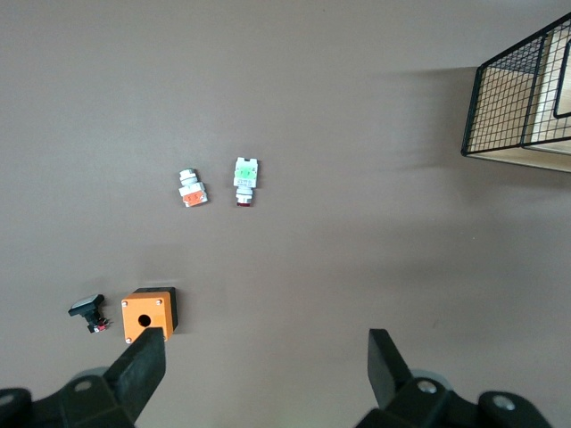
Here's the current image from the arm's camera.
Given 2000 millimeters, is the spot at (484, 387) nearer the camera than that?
yes
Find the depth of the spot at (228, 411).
Its depth is about 662 millimeters.
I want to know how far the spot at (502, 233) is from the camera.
I'd say 637 millimeters.
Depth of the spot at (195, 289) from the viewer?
It's roughly 636 millimeters from the lens.
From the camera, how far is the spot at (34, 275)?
Roughly 626 millimeters.
